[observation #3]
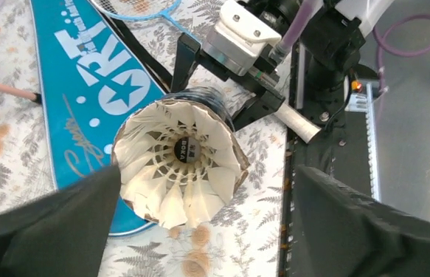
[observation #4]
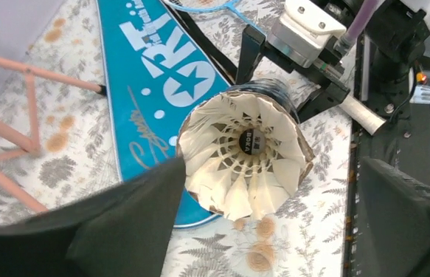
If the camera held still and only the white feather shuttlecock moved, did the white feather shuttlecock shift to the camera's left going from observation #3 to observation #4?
No.
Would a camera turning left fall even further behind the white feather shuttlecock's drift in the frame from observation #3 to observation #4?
Yes.
